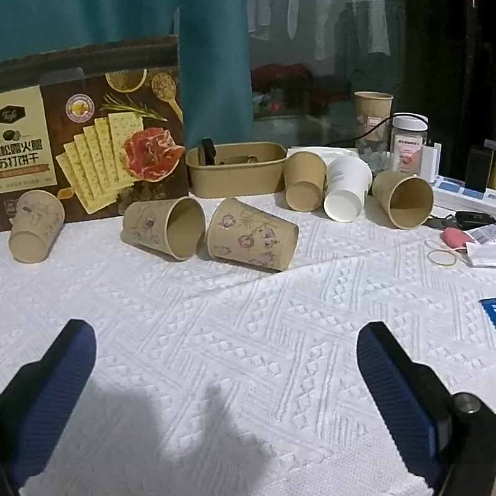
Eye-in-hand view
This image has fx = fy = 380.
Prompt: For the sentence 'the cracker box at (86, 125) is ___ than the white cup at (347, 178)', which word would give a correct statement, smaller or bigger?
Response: bigger

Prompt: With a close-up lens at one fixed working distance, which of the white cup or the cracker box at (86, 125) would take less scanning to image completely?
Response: the white cup

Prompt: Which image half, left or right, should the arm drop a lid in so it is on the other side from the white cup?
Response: left

